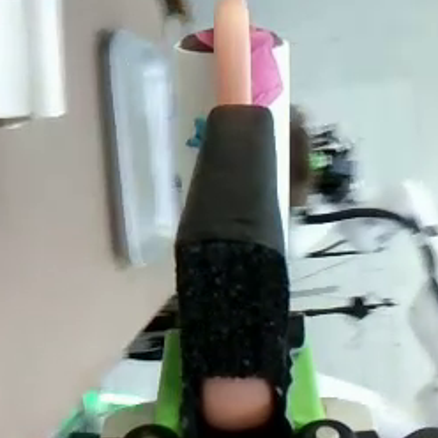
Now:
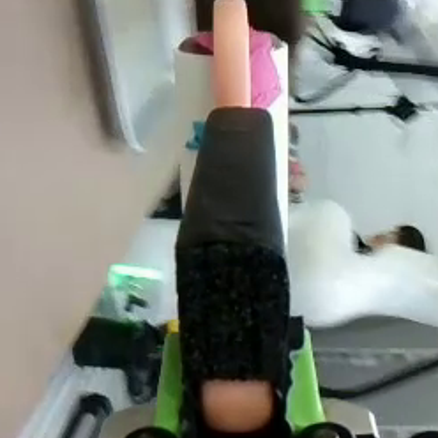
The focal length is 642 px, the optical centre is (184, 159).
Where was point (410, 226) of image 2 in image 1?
hidden
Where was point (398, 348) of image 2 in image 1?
out of view
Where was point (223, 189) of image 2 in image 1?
on the gripper
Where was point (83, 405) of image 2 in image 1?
out of view
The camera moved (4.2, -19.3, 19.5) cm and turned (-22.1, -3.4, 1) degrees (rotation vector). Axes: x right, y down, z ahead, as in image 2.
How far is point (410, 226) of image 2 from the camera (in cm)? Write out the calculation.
Match in image 1: hidden, so can't triangulate
Depth by eye ≈ 372.1 cm
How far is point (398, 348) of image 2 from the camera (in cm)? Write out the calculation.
Match in image 1: out of view, so can't triangulate
Depth by eye ≈ 348.1 cm
